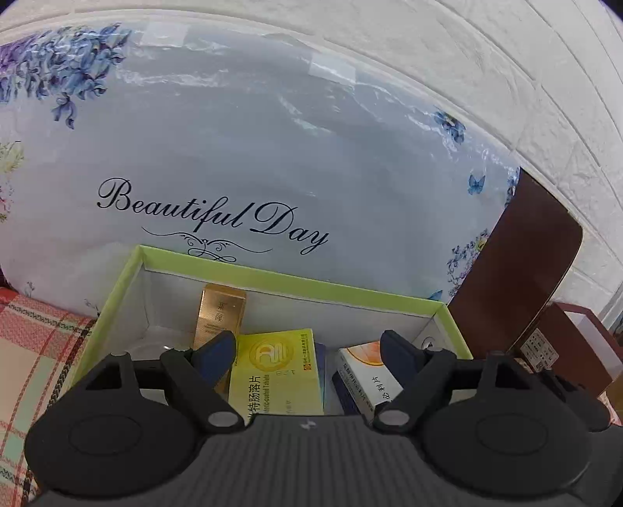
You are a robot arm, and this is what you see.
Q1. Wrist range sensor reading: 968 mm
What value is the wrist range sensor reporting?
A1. 968 mm

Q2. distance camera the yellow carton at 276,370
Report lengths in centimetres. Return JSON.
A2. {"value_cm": 20.6}

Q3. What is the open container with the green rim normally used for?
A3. Holding or storing small items

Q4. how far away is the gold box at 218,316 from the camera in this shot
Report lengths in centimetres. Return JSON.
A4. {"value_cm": 19.6}

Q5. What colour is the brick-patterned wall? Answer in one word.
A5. White

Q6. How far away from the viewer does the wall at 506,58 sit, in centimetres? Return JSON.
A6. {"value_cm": 15.3}

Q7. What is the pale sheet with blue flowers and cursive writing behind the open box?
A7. It is a shiny plastic-looking decorative sheet.

